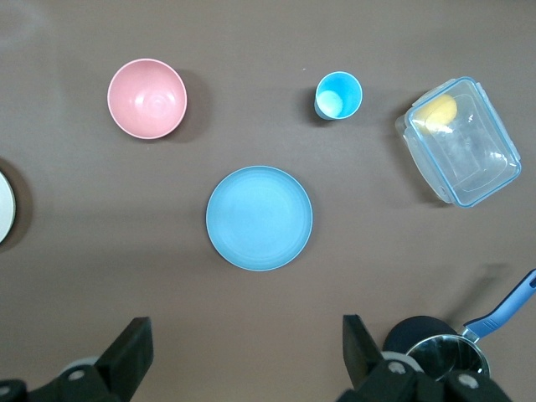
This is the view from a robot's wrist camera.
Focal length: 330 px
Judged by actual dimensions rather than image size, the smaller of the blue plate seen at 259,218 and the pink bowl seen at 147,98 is the pink bowl.
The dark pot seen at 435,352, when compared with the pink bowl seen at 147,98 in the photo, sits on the right.
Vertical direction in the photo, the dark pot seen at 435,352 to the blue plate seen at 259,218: up.
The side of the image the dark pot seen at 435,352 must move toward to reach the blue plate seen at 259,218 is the left.
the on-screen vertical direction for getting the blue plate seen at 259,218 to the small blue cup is up
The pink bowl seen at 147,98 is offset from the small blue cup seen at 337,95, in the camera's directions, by 34.5 centimetres to the left, 0.0 centimetres down and 1.1 centimetres forward.
